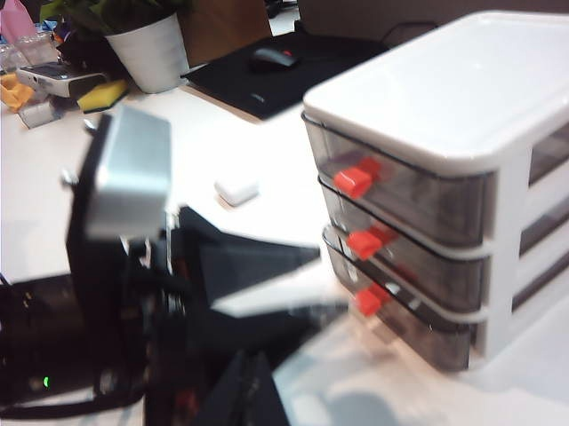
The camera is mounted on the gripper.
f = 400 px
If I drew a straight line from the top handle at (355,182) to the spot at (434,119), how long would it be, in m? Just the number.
0.049

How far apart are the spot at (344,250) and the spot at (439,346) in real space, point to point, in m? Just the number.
0.088

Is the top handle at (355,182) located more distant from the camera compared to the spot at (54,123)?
No.

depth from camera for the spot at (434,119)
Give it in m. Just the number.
0.189

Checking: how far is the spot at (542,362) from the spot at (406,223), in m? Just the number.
0.129

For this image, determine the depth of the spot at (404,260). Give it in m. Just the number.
0.235

